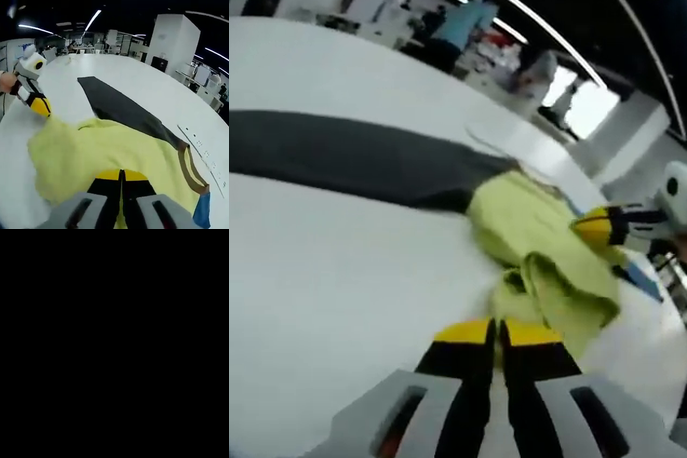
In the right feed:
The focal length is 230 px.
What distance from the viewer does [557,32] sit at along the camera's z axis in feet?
10.394

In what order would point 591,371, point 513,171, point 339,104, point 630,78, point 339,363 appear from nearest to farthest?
point 339,363, point 591,371, point 339,104, point 513,171, point 630,78

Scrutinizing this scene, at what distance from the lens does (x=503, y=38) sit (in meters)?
3.984

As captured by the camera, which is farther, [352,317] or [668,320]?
[668,320]

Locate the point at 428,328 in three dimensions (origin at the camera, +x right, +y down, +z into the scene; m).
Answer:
(-0.019, 0.057, 0.125)

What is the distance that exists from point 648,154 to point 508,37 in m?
4.192

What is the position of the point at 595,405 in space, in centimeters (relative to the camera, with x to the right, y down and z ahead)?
(3.5, 5.1, 4.1)

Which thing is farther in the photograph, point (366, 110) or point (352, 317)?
point (366, 110)

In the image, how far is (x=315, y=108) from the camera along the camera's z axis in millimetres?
197

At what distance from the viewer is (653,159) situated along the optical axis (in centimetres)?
318.7

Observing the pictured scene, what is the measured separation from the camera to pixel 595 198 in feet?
2.246

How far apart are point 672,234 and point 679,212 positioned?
0.104 feet

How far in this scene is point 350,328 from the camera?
101mm

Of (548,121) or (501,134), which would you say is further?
(548,121)

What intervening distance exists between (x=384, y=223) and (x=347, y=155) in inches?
3.03

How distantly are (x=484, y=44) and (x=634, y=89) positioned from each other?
3.570 m

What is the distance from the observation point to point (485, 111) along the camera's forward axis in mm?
611

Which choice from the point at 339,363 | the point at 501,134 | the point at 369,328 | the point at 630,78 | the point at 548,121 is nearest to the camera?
the point at 339,363

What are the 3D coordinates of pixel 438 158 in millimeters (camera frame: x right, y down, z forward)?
(-25, -81, 257)

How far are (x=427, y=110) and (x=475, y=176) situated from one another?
0.184 m

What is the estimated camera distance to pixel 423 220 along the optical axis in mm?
184

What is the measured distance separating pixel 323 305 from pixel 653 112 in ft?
15.347

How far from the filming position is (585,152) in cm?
224.1
